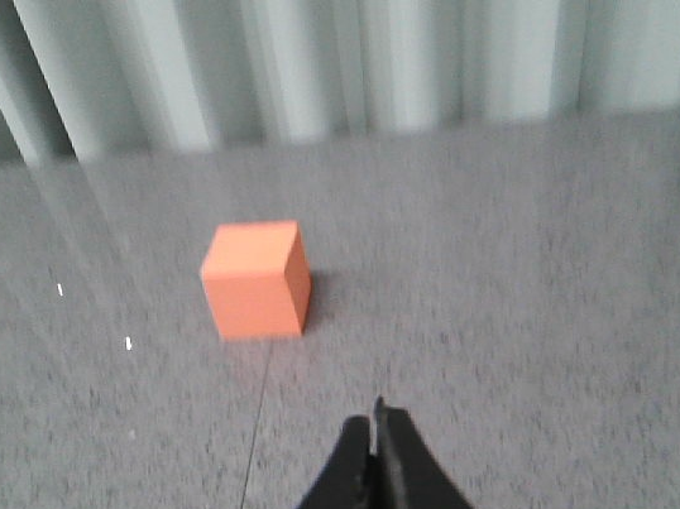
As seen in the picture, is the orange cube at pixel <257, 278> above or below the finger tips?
above
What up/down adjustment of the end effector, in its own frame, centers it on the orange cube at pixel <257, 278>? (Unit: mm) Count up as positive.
-71
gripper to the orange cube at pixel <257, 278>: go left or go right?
left
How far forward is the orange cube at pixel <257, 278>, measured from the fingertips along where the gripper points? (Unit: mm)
300
